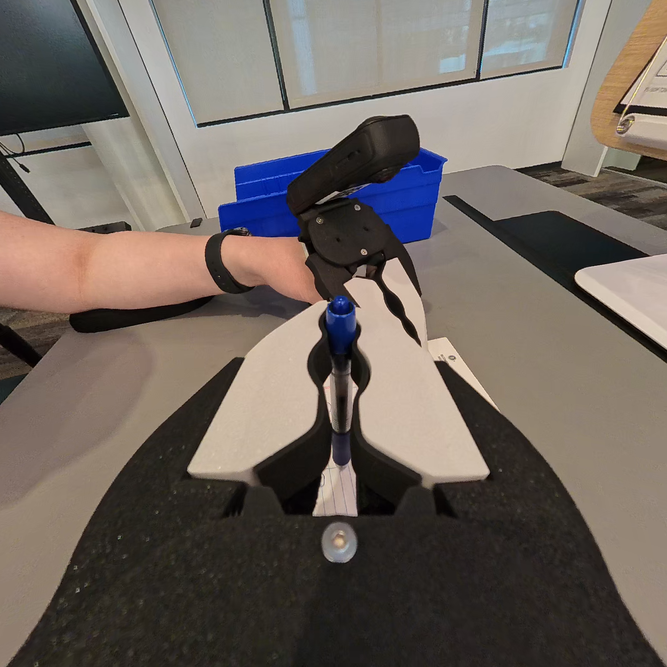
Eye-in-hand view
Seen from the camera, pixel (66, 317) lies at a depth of 185 centimetres.
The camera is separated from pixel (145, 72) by 207 centimetres.
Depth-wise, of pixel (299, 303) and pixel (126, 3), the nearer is pixel (299, 303).
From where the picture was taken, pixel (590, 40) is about 225 centimetres away.
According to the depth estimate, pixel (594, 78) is 235 centimetres from the camera.
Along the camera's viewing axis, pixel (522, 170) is 281 centimetres out.
